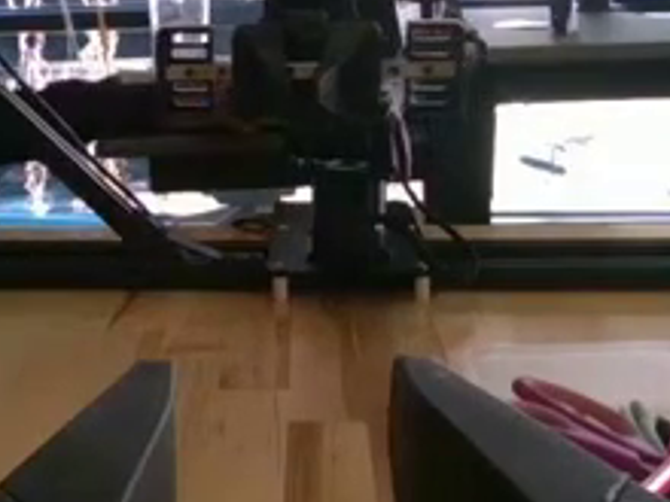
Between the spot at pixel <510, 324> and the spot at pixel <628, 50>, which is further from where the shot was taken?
The spot at pixel <628, 50>
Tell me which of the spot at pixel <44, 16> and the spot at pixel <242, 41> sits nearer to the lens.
The spot at pixel <242, 41>
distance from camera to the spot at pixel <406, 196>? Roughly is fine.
85 cm
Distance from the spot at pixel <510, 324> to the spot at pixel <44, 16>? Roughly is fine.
264 cm
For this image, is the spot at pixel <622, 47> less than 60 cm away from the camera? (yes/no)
No
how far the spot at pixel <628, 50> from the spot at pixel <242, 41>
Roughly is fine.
63 cm
